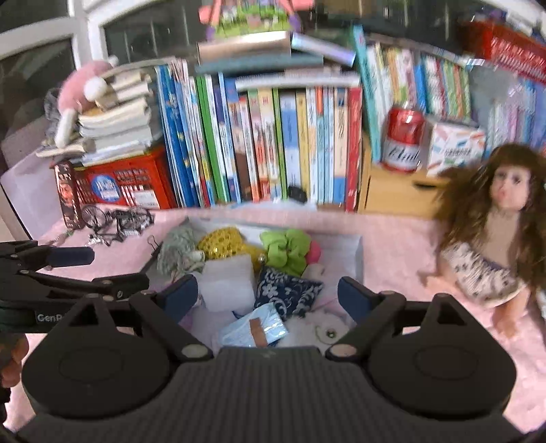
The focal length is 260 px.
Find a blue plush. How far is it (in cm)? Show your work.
Position in the image: (292, 294)
Edges: (257, 288), (312, 304)
Apparent size = sqrt((312 - 257)^2 + (304 - 288)^2) = 57 px
Real size ≈ 6.5 cm
Depth = focal length * real size / apparent size = 260 * 6.5 / 57 = 29.6 cm
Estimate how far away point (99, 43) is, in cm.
49.6
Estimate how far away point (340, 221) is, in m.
0.441
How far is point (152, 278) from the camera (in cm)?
33.4
